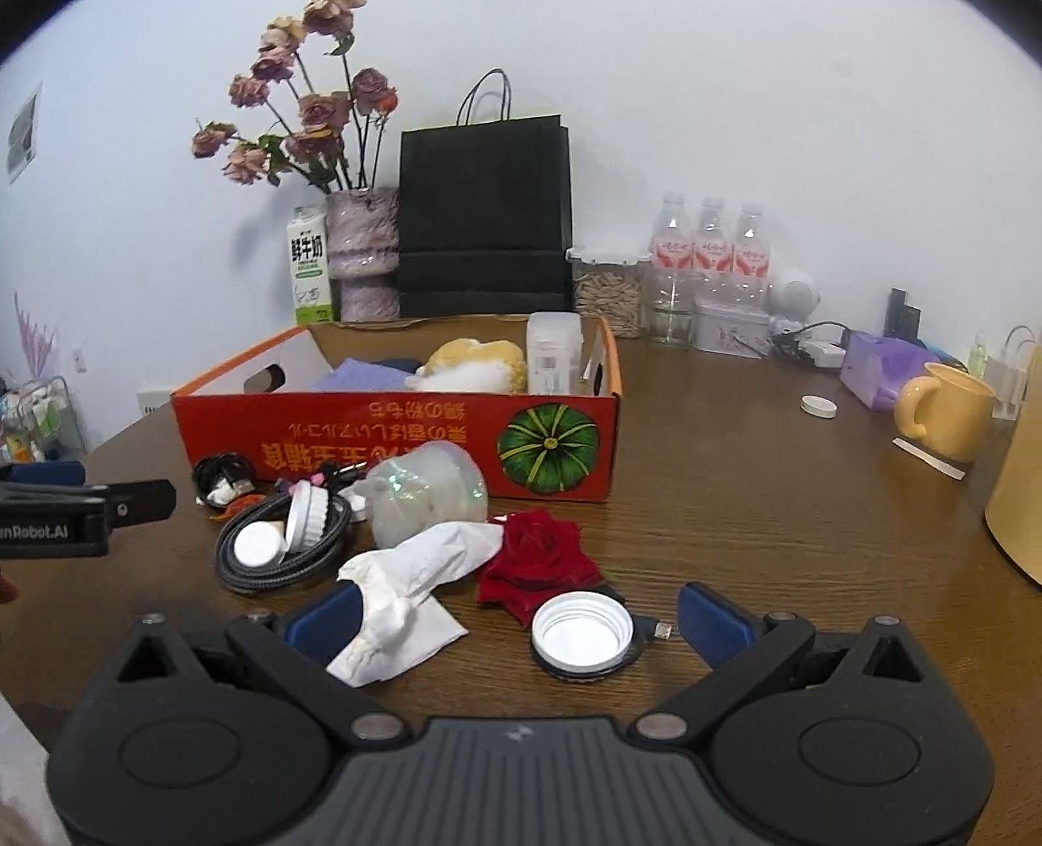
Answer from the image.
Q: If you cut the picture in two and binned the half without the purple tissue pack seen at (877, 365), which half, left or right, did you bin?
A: Left
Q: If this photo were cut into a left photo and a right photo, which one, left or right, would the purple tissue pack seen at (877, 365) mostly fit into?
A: Right
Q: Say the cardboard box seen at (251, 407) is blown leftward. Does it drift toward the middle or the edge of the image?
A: The edge
